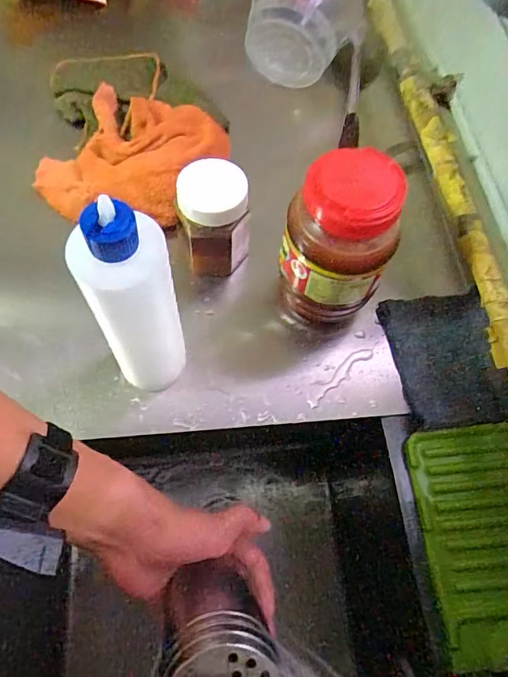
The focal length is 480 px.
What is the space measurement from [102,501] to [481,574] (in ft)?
1.01

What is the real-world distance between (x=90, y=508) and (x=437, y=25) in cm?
63.0

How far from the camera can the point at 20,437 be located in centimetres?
31.2

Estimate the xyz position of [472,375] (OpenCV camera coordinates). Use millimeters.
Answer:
(208, 35, 461)

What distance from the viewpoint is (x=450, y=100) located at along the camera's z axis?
571 millimetres

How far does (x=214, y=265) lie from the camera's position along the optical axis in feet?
1.63

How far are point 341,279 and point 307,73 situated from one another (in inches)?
14.50

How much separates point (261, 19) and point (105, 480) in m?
0.54

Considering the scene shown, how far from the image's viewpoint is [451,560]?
0.40 m

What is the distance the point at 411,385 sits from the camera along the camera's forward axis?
1.520 ft

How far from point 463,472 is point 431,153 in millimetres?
319

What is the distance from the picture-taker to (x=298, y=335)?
501mm

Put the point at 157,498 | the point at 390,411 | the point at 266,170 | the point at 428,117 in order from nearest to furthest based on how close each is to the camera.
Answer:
the point at 157,498, the point at 390,411, the point at 428,117, the point at 266,170

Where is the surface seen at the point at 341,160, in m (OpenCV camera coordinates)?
(0.069, -0.140, 0.380)

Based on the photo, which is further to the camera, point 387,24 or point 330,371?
point 387,24

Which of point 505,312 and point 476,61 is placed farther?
point 476,61

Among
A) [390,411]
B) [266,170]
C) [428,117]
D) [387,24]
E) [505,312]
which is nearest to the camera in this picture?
[505,312]

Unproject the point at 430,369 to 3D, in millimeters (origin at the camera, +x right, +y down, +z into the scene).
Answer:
(171, 30, 467)

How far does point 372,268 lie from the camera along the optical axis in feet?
1.31

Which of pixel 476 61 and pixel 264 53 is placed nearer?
pixel 476 61

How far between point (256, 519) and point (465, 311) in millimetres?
288

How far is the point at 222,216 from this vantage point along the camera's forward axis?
0.43m

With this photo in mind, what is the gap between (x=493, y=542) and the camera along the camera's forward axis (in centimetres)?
40.5
